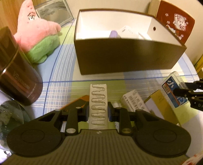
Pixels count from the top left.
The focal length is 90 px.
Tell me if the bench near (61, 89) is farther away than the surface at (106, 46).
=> Yes
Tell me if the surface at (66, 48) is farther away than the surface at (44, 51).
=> Yes
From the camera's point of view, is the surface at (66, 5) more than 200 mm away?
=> Yes
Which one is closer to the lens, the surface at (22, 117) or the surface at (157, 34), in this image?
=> The surface at (22, 117)
